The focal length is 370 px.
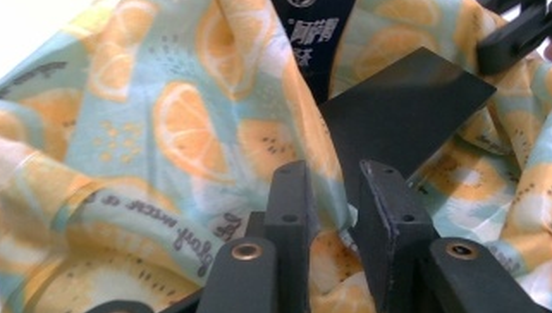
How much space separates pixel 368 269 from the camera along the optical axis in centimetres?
8.4

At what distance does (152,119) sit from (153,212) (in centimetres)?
2.5

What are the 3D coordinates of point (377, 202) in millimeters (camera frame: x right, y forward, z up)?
(23, 82, -10)

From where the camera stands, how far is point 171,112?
0.101 metres

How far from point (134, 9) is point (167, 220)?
6.1 cm

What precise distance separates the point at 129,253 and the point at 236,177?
0.031 m

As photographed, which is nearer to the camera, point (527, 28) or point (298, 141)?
point (298, 141)

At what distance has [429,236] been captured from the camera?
7.2 cm

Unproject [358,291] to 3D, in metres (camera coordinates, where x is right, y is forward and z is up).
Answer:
(0.020, 0.088, -0.033)

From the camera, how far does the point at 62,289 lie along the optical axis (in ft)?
0.267

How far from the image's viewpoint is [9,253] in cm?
8.0

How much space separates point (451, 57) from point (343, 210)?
6.07 inches

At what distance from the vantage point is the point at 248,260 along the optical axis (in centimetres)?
6.6

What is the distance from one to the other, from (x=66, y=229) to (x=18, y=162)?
0.017m

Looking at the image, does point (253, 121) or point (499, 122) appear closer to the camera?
point (253, 121)

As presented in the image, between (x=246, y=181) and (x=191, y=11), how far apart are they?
0.055m

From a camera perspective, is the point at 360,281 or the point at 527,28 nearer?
the point at 360,281

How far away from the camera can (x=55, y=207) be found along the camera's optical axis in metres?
0.080

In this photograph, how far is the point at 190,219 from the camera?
8.9 centimetres

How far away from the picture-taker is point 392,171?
0.311 ft

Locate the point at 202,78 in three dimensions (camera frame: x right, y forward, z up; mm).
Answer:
(-22, 112, 23)

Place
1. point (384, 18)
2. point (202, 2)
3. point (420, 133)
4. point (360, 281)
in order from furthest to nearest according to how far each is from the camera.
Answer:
point (384, 18), point (420, 133), point (202, 2), point (360, 281)

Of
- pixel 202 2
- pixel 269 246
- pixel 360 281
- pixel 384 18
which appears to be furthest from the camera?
pixel 384 18
